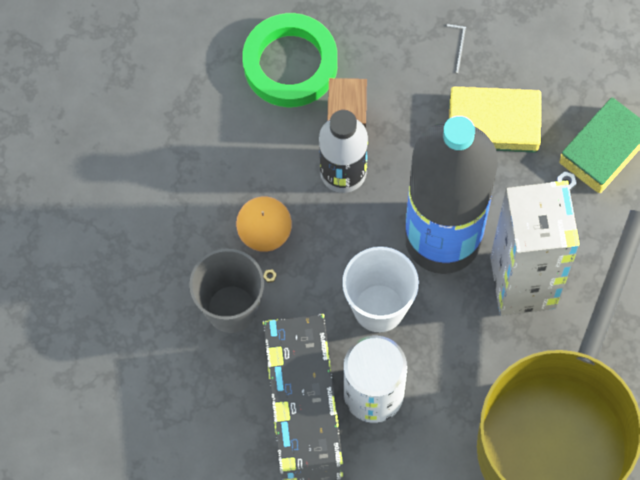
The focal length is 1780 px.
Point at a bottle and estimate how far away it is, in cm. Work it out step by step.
Position in the image: (449, 195)
Edge pixels: (409, 189), (490, 199)
Apparent size = √((490 - 409)² + (199 - 189)²) = 82 px
Real size ≈ 8.5 cm
Depth = focal length × real size / apparent size = 1780 × 8.5 / 82 = 184.5 cm
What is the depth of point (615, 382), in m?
1.903
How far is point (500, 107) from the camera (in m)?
2.070
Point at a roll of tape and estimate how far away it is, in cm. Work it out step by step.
Position in the image: (280, 30)
Edge pixels: (243, 60), (336, 60)
Apparent size = 336 - 243 = 93 px
Real size ≈ 10.9 cm
Depth = focal length × real size / apparent size = 1780 × 10.9 / 93 = 208.6 cm
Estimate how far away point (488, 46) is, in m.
2.128
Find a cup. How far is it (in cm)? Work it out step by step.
Position in the image: (380, 287)
Edge pixels: (364, 250), (399, 321)
Apparent size = √((399 - 364)² + (321 - 250)²) = 79 px
Real size ≈ 8.6 cm
Depth = focal length × real size / apparent size = 1780 × 8.6 / 79 = 193.8 cm
